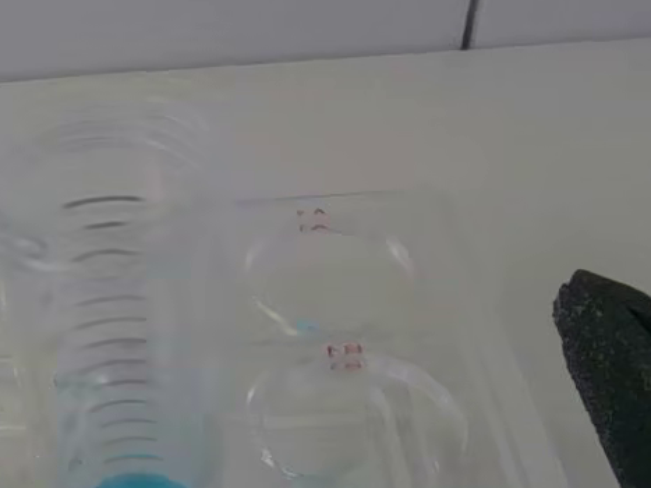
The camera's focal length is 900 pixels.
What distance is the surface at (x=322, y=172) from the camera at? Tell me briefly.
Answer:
Close to 31.5 cm.
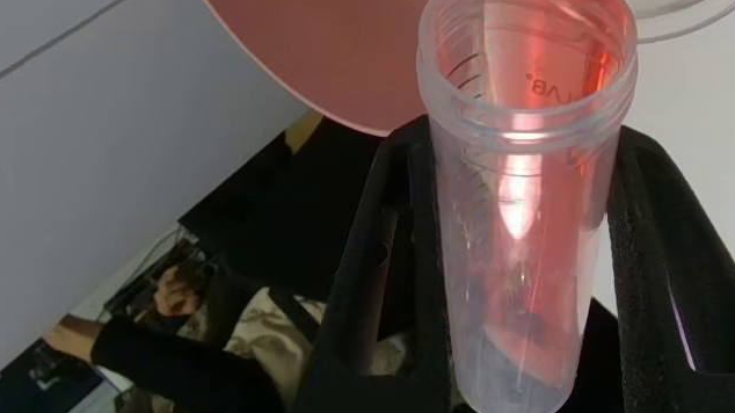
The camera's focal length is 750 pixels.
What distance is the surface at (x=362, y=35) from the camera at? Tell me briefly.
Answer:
Close to 29.5 cm.
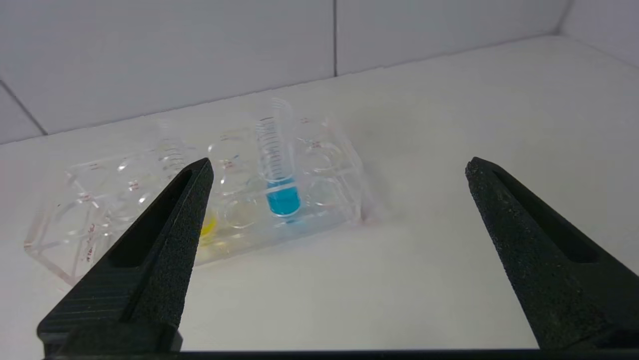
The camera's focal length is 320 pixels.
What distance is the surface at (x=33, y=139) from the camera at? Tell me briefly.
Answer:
Close to 41.3 cm.
